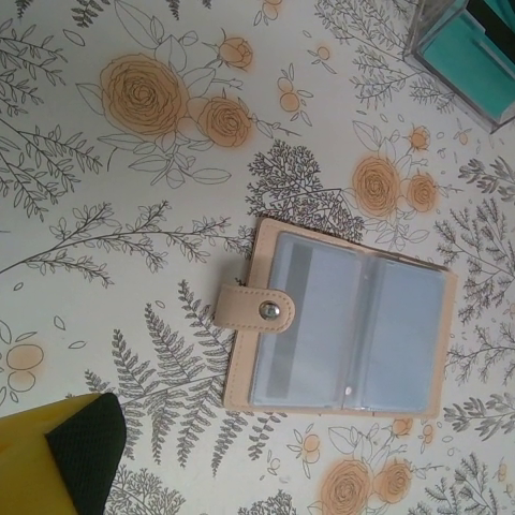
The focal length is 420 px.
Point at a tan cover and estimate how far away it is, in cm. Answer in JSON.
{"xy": [243, 364], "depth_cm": 22.2}
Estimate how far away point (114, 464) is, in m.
0.090
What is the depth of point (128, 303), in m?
0.196
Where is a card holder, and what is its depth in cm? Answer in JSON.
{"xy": [354, 342], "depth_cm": 25.0}
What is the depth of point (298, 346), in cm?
23.5
